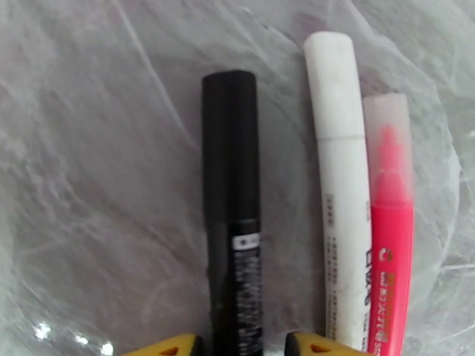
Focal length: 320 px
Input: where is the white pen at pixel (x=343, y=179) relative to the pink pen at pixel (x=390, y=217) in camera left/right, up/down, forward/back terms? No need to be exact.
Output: left by 19 mm, up by 11 mm, back by 8 mm
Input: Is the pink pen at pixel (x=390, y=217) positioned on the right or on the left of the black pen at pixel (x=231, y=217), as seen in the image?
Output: right
